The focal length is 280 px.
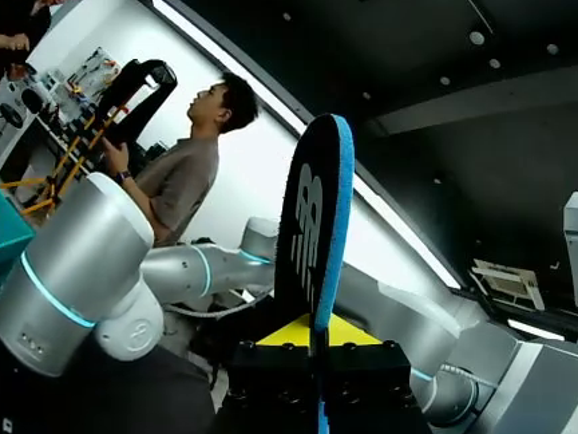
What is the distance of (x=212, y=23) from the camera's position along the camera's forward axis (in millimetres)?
2473

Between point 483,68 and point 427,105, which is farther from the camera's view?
point 427,105

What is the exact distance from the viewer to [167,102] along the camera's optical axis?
2.772 metres

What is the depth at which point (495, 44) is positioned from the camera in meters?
1.365

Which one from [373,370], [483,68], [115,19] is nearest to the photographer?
[373,370]

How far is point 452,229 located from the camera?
3.696m

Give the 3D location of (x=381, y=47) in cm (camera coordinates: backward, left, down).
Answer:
(-225.5, -85.1, -162.7)

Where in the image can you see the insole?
(315, 214)

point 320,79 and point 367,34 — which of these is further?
point 320,79

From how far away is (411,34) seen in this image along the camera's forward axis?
188.2 cm

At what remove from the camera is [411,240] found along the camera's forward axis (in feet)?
12.083

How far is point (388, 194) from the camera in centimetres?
336.4

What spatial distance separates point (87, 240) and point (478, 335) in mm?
661

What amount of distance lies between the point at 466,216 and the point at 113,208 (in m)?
4.151

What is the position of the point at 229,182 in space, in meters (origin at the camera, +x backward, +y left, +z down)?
(-3.070, 0.662, -0.371)

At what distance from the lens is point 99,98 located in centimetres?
246.2

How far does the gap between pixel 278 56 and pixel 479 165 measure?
2.529m

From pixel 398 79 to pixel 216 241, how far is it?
2582 mm
